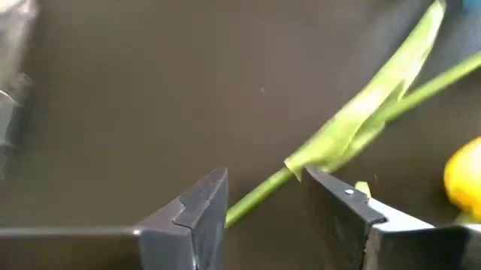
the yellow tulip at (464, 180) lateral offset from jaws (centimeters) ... right by 6
